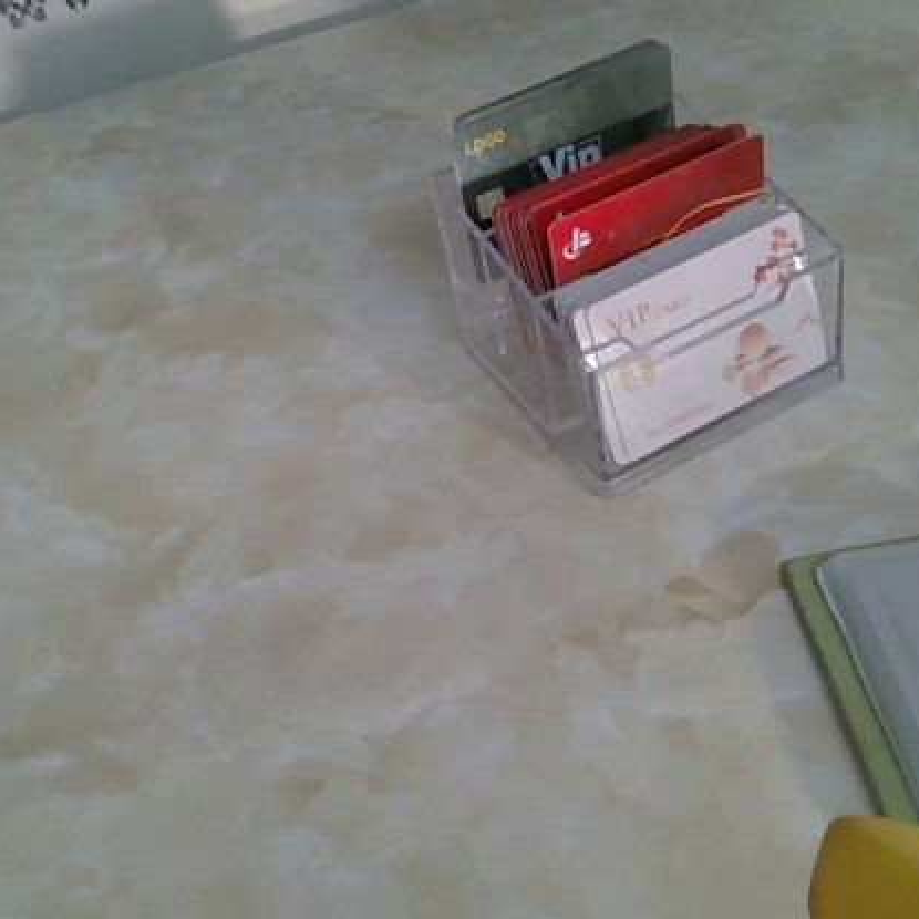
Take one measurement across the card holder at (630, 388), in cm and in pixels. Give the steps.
Real span ≈ 13.6 cm
Edge pixels: (461, 329), (840, 345)
Span in the image = √((840 - 461)² + (345 - 329)²) = 379 px
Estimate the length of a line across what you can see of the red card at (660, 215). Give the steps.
Real span ≈ 2.1 cm
Edge pixels: (645, 179), (670, 236)
Span in the image = √((670 - 645)² + (236 - 179)²) = 62 px
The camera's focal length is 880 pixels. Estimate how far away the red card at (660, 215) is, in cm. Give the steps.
Distance from the camera = focal length × real span / span in the image = 880 × 2.1 / 62 = 29.8 cm
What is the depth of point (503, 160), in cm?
30.2
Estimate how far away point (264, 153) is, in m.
0.448
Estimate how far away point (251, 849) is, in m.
0.243
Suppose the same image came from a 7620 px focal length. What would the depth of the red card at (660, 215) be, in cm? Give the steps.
Distance from the camera = focal length × real span / span in the image = 7620 × 2.1 / 62 = 258.1 cm
